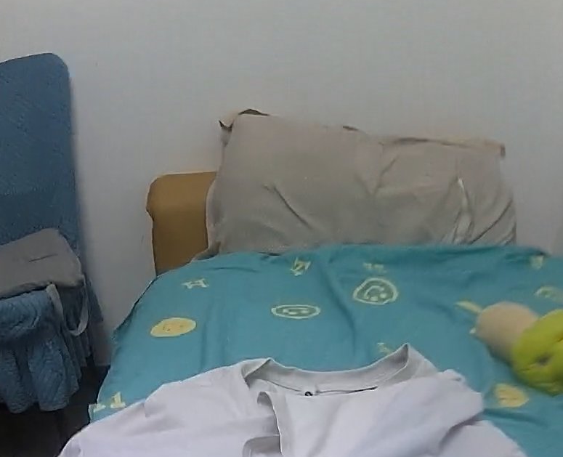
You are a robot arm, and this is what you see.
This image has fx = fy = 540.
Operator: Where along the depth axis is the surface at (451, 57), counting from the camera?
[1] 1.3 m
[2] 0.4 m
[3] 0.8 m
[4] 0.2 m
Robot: [1] 1.3 m
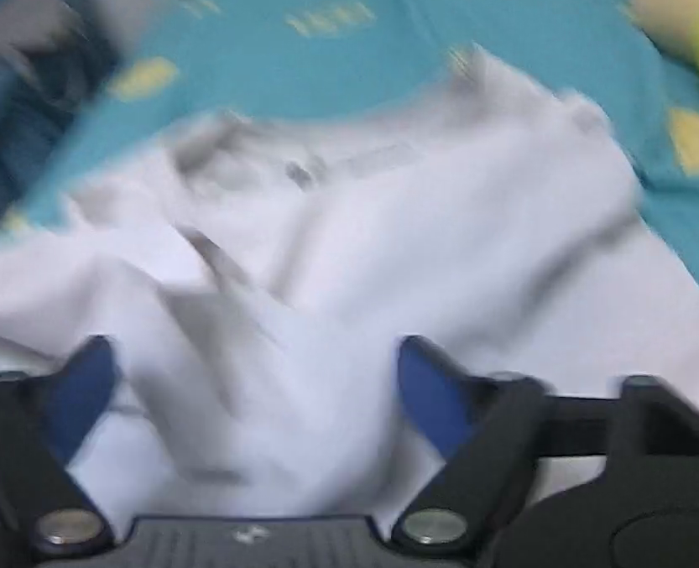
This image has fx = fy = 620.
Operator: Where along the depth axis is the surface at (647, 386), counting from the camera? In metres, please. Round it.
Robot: 0.1 m
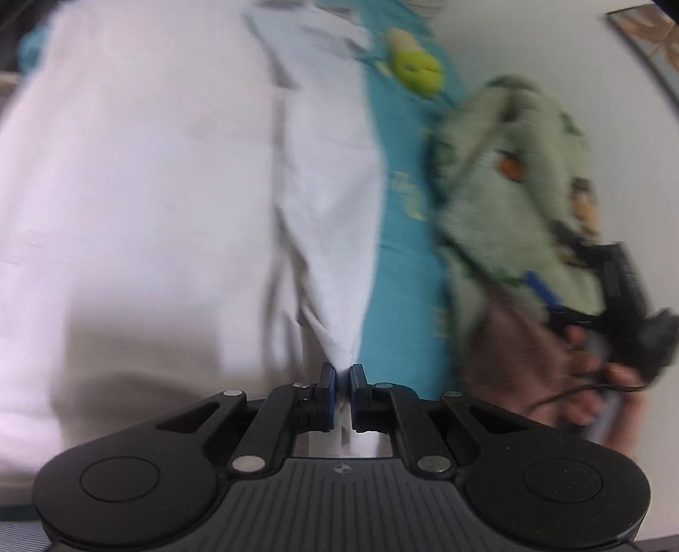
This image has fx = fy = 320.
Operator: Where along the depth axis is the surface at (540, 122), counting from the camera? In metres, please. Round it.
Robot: 0.3 m
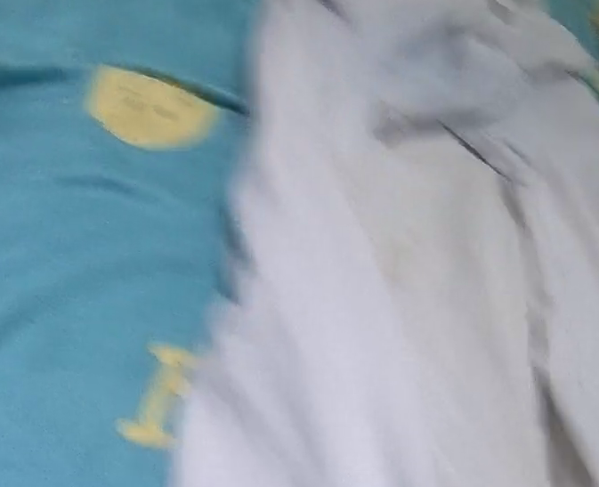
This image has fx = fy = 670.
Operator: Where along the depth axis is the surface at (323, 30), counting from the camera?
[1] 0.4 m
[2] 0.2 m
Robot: [1] 0.4 m
